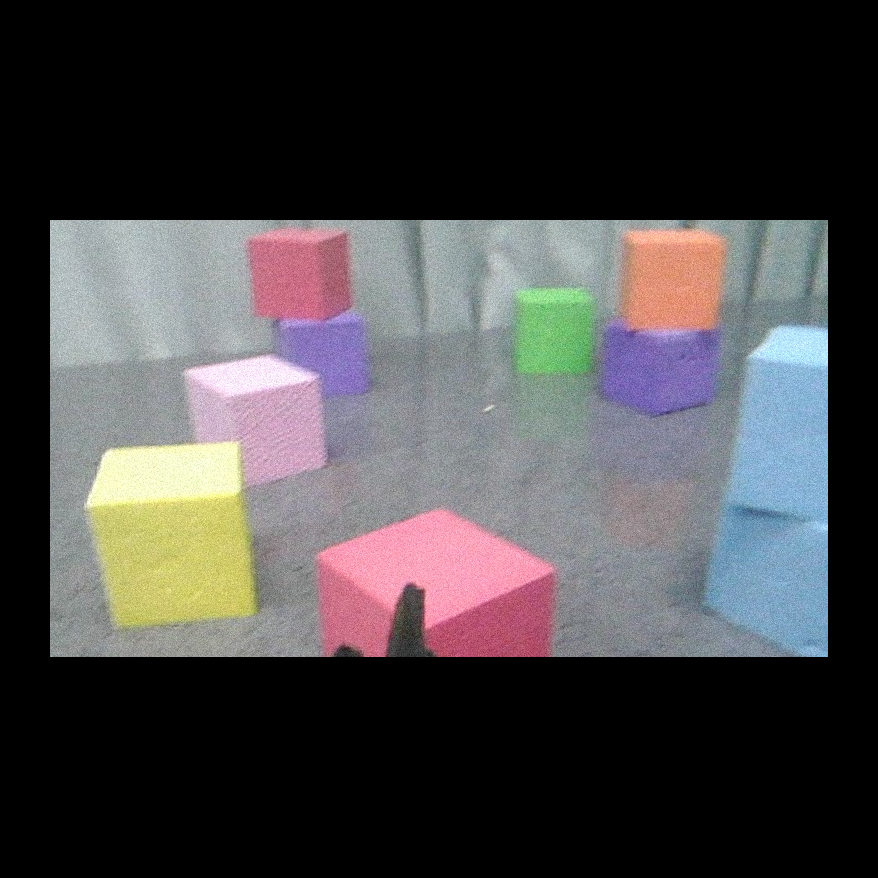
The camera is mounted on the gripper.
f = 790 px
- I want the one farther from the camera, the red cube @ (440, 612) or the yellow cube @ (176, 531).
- The yellow cube.
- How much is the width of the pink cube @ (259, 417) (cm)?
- 8.6cm.
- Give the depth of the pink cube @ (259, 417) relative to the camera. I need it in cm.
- 46.1cm.
